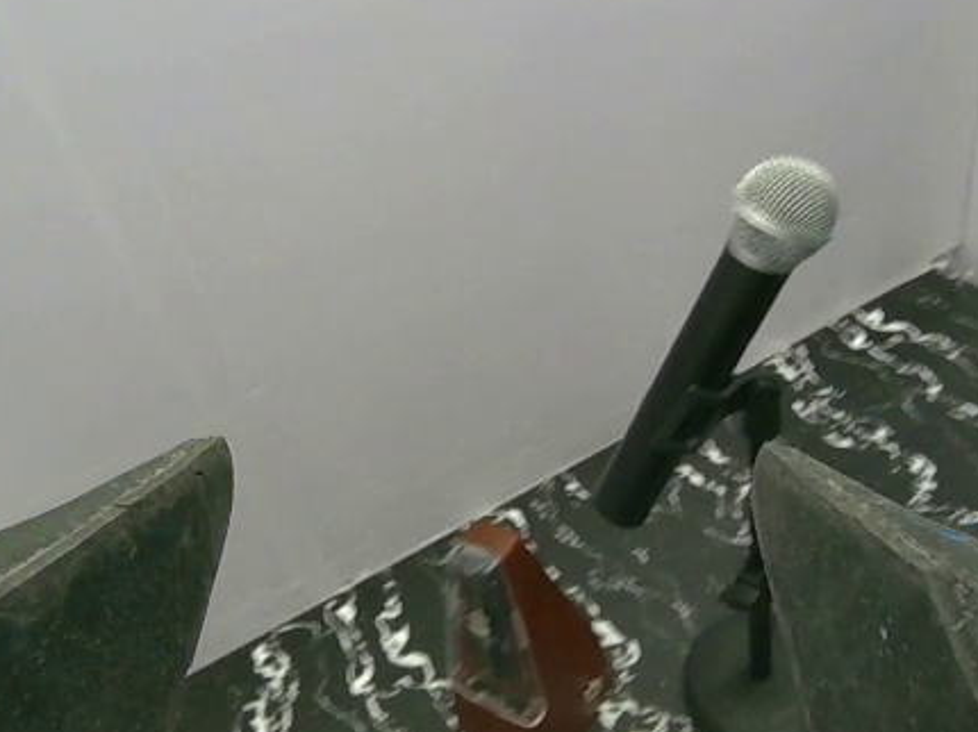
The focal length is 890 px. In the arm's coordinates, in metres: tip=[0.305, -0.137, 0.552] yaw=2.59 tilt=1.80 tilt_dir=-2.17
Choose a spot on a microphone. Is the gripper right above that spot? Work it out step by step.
Microphone: pixel (783, 217)
Where the gripper would land: below the picture
Gap right in the picture ≈ 0.115 m
Gap up in the picture ≈ 0.262 m
Picture right, in the arm's axes = (cos(yaw), sin(yaw)) = (cos(2.59), sin(2.59)) = (-0.852, 0.524)
Picture up, in the arm's axes = (-sin(yaw), cos(yaw)) = (-0.524, -0.852)
Move = gap right * picture right + gap up * picture up = 0.115 * (-0.852, 0.524) + 0.262 * (-0.524, -0.852) = (-0.235, -0.163) m
Goal = tip + move = (0.305, -0.137) + (-0.235, -0.163) = (0.070, -0.300) m
Distance to move = sqrt((-0.235)^2 + (-0.163)^2) = 0.286 m
Lined up (within 0.02 m)? 0.286 >= 0.02, so no
